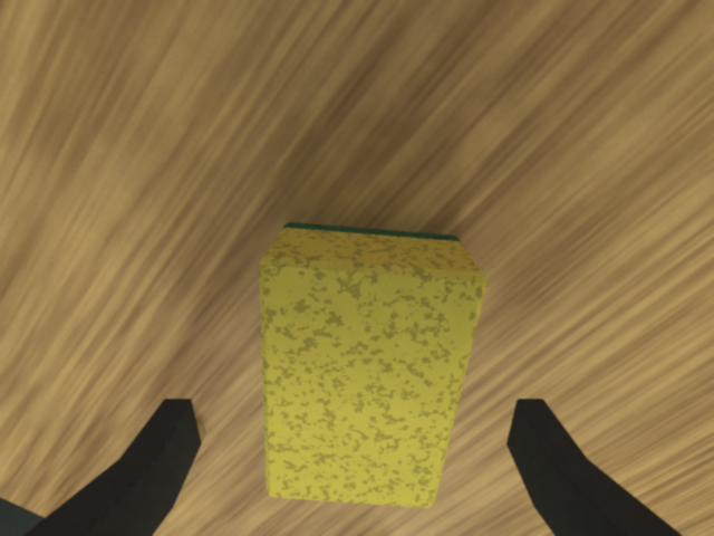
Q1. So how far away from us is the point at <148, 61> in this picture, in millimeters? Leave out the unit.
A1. 122

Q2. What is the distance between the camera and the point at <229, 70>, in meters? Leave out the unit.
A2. 0.122

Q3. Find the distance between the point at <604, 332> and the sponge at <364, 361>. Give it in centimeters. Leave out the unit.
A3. 11.0

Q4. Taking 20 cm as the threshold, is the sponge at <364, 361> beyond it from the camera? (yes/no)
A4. No

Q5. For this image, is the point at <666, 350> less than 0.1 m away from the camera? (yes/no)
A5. No

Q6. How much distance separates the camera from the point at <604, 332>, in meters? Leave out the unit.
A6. 0.159

